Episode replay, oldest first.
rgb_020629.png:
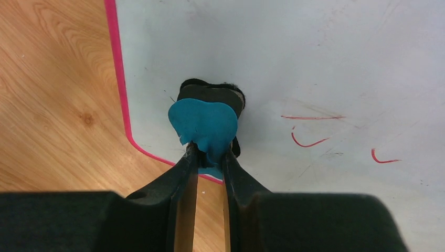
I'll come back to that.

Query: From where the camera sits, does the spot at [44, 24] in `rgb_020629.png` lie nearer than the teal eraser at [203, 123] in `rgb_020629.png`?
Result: No.
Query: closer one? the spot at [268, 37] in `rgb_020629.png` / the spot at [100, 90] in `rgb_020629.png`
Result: The spot at [268, 37] in `rgb_020629.png`.
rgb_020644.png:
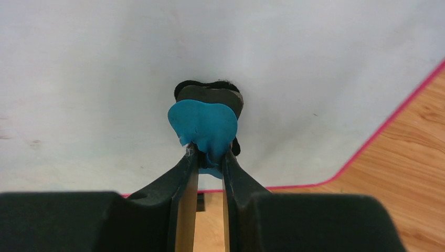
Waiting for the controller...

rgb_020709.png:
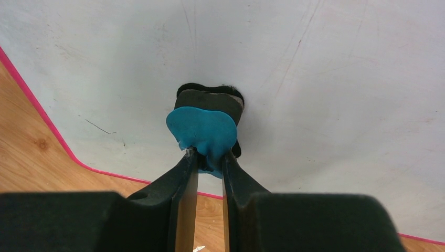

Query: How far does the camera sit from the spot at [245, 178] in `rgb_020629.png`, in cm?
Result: About 9.3 centimeters.
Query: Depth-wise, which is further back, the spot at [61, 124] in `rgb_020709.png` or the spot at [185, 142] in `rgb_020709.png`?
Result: The spot at [61, 124] in `rgb_020709.png`.
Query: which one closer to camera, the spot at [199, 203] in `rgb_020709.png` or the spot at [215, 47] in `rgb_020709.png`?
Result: The spot at [215, 47] in `rgb_020709.png`.
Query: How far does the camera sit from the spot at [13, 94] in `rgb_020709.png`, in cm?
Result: About 25.1 centimeters.
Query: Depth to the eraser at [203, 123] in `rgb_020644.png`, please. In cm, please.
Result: About 11.8 centimeters.
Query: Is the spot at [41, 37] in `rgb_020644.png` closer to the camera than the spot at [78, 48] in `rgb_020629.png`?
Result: Yes.
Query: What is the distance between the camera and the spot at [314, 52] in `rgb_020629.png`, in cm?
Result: About 9.8 centimeters.
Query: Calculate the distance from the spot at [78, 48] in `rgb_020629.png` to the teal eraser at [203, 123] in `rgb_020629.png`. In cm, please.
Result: About 19.8 centimeters.
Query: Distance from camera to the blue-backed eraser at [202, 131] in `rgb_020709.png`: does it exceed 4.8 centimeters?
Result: Yes.
